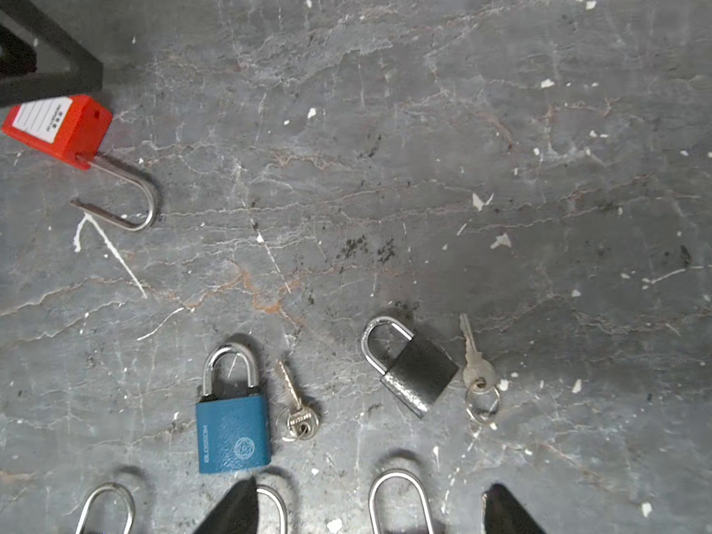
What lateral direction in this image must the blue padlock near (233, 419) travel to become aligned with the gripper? Right.
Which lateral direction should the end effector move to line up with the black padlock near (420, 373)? Right.
